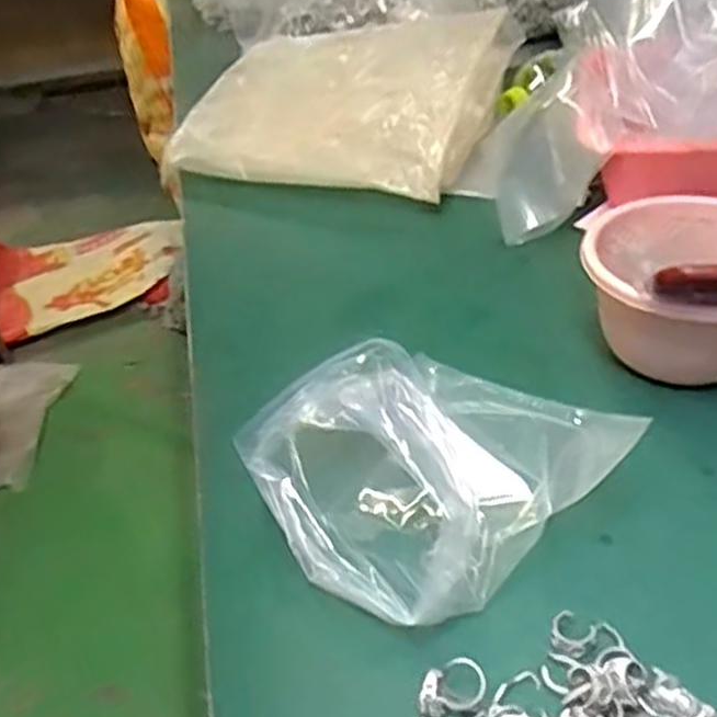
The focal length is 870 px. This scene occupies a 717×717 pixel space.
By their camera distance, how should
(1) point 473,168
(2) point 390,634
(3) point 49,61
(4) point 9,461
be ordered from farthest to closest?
1. (3) point 49,61
2. (4) point 9,461
3. (1) point 473,168
4. (2) point 390,634

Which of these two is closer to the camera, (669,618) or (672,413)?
(669,618)

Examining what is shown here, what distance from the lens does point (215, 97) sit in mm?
965

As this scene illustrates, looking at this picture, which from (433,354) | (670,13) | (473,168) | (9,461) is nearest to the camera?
(433,354)

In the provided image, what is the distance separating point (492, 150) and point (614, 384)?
0.34 m

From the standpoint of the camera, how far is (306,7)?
1094 mm

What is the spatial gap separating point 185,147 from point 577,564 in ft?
2.01

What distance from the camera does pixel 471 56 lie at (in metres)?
0.84

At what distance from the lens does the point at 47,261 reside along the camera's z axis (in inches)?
80.64

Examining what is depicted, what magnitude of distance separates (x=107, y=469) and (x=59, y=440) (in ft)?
0.47

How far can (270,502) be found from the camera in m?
0.53

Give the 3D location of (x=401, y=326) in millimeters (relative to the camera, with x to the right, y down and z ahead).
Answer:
(35, -26, 696)

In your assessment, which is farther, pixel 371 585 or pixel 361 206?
pixel 361 206

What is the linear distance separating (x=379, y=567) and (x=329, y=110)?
556 millimetres

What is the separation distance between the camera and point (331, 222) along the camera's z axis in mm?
821

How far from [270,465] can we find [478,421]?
142mm

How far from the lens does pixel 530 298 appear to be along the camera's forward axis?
712 mm

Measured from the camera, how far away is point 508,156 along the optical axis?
2.752ft

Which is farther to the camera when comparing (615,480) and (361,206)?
(361,206)

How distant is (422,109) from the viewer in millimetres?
842

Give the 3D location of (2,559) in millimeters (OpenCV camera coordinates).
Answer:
(-600, 339, 1448)

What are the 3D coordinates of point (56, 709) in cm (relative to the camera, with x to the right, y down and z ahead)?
(-45.1, 52.5, 128.0)

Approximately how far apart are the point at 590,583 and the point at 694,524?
76 millimetres
